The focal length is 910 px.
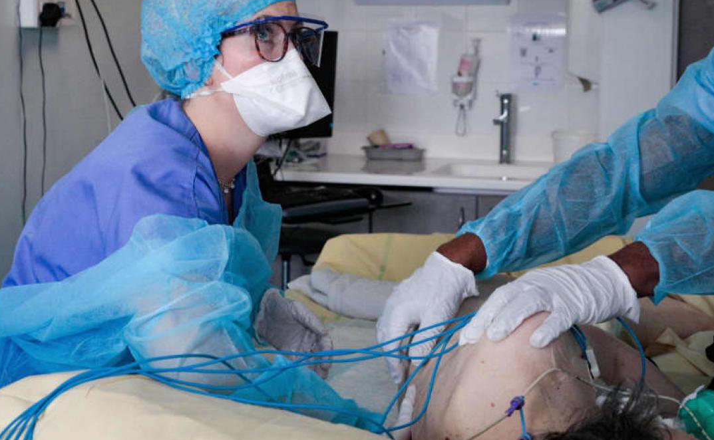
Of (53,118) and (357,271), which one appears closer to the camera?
(357,271)

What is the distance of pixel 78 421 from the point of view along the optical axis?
3.76 feet

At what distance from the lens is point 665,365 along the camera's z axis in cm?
181

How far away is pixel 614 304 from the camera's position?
1442mm

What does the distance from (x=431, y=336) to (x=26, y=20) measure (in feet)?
5.77

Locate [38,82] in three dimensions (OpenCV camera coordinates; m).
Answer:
(-1.00, -0.43, 2.83)

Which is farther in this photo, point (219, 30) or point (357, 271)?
point (357, 271)

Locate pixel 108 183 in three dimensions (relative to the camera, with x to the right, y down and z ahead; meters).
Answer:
(-0.38, -0.06, 1.37)

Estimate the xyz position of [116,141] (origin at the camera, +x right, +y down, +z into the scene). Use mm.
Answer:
(-383, -126, 1445)

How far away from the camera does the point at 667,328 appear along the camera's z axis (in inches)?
78.4

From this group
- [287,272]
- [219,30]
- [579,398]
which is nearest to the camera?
[579,398]

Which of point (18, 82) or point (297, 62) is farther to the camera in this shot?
point (18, 82)

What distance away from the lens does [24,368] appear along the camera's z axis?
1442mm

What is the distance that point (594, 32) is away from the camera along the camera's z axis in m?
4.07

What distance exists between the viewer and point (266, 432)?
41.6 inches

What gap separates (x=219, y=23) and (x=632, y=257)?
807mm

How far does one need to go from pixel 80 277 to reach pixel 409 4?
127 inches

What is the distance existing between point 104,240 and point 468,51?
123 inches

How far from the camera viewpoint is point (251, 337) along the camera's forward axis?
1.51m

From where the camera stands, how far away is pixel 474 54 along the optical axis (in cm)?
422

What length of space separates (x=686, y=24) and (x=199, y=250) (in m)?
3.07

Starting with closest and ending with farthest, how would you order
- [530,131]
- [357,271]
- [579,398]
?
[579,398]
[357,271]
[530,131]

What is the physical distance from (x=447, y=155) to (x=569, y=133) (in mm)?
621
